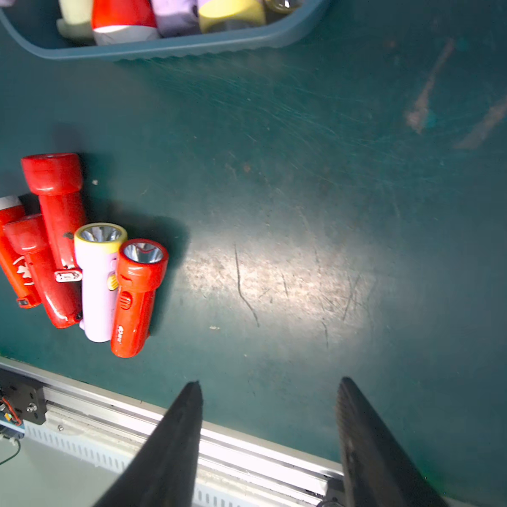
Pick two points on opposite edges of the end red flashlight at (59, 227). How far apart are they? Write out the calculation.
Physical span: about 10.6 cm
Endpoints: (49, 154), (66, 269)
Span in the image = sqrt((66 - 49)^2 + (269 - 154)^2) = 116 px
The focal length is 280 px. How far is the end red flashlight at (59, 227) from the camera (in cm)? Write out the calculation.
Depth = focal length * physical span / span in the image = 280 * 10.6 / 116 = 25.6 cm
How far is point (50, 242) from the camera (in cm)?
28.7
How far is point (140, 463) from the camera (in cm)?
6.4
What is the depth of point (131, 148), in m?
0.276
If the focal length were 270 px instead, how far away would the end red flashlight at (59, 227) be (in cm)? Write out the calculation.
Depth = focal length * physical span / span in the image = 270 * 10.6 / 116 = 24.7 cm
